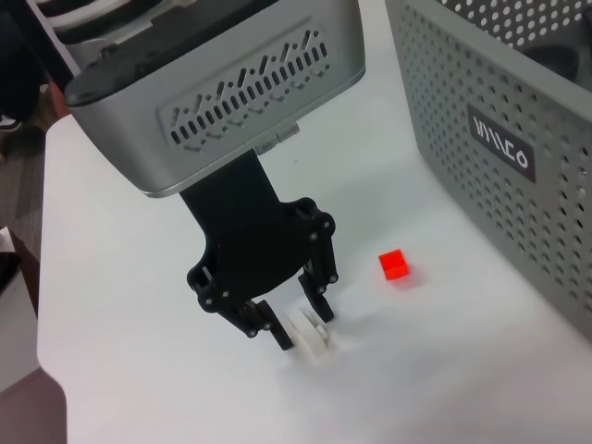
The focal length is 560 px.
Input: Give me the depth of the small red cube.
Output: About 36.9 cm.
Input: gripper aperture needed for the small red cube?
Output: About 1.6 cm.
